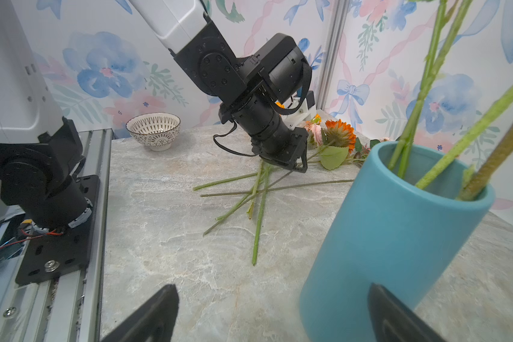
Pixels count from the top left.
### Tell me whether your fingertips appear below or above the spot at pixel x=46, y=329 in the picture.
In the picture, the fingertips are above the spot at pixel x=46, y=329.

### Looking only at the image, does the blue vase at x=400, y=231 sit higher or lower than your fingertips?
In the image, the blue vase at x=400, y=231 appears higher than the fingertips.

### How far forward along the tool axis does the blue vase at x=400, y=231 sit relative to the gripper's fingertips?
Around 34 mm forward.

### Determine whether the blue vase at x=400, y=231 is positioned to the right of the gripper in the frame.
yes

